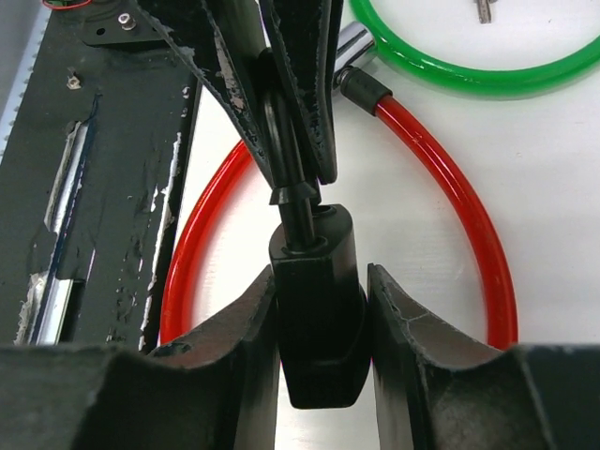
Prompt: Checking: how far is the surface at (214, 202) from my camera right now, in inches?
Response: About 8.7 inches.

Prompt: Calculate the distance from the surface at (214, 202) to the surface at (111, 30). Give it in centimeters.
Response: Somewhere around 15.3 centimeters.

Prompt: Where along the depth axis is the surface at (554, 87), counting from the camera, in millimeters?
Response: That's 215 millimeters.

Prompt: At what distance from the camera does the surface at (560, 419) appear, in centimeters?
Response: Roughly 3.1 centimeters.

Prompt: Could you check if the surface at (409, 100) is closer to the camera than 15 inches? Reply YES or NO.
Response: YES

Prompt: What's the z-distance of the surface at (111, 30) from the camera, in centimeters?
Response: It's about 27.9 centimeters away.

